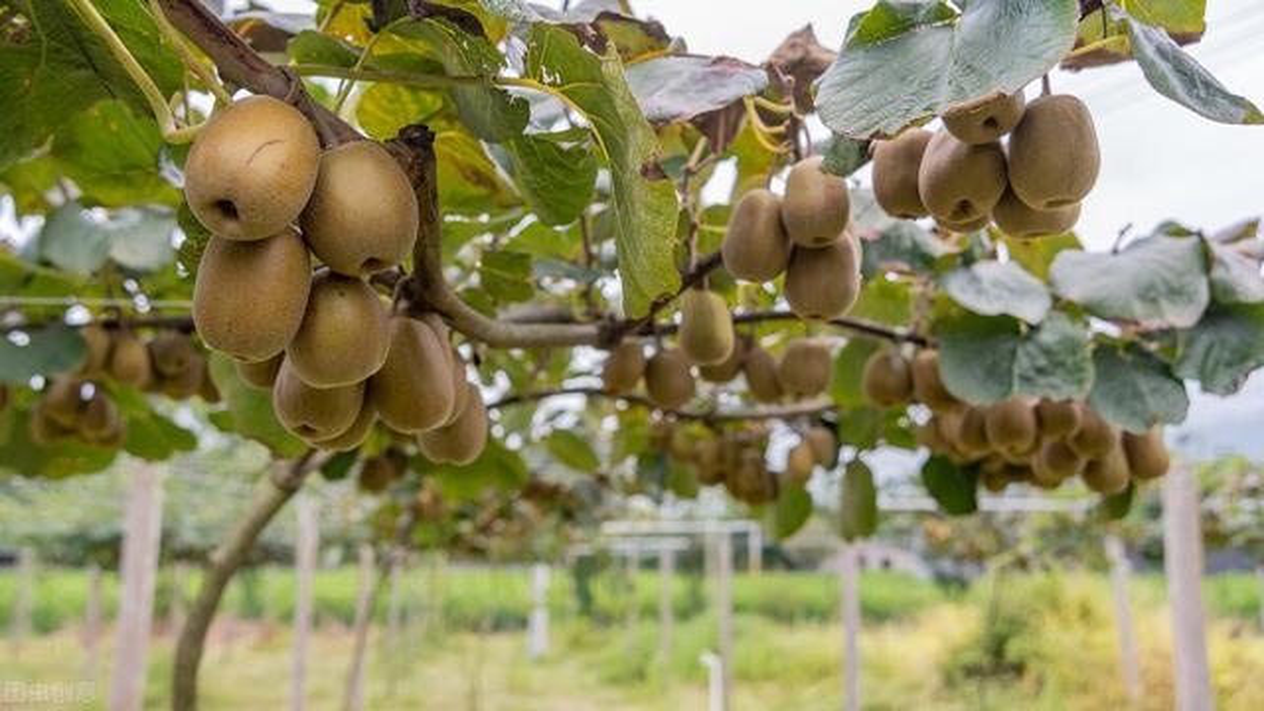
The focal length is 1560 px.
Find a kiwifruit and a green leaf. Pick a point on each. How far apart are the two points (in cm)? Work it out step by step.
Kiwifruit: at (251, 168), depth ≈ 57.5 cm
Green leaf: at (623, 158), depth ≈ 66.6 cm
Difference across the image ≈ 13.7 cm
Depth difference = 66.6 - 57.5 = 9.1 cm
Distance = sqrt(difference across the image^2 + depth difference^2) = sqrt(13.7^2 + 9.1^2) = 16.4 cm
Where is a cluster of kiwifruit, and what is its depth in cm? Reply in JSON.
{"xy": [330, 303], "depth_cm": 63.6}
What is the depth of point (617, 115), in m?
0.659
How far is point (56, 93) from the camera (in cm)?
76.2
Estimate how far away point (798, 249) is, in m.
0.848
